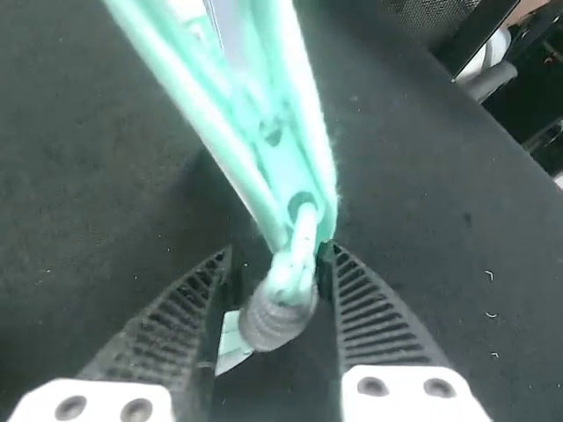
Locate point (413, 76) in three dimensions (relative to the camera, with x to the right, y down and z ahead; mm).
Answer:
(137, -128, 403)

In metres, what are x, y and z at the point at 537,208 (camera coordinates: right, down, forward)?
(0.235, 0.004, 0.362)

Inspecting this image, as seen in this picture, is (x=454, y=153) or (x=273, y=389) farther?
(x=454, y=153)

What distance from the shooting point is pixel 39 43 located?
0.28 metres

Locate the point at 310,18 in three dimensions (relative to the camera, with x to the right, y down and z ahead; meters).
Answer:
(0.034, -0.184, 0.397)

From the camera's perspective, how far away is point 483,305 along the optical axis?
0.29 meters

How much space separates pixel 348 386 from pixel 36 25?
1.054 ft

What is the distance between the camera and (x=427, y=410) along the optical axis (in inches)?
2.87

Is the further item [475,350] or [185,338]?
[475,350]

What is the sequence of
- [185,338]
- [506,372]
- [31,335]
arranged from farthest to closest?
[506,372] → [31,335] → [185,338]

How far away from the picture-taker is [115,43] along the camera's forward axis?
0.979 feet

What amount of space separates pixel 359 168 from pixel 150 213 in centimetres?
16.4

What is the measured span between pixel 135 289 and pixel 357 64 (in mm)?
290

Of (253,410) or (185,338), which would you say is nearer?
(185,338)

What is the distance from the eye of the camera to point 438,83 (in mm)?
409

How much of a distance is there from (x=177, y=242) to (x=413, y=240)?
172 mm

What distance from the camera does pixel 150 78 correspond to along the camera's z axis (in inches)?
11.52

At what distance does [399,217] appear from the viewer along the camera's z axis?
0.31 meters

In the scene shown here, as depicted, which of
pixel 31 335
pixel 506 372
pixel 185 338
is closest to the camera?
pixel 185 338

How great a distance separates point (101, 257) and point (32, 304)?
39 mm

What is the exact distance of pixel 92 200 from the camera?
9.35 inches

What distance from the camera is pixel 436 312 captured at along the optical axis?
10.86 inches

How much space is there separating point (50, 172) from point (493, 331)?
1.015 feet
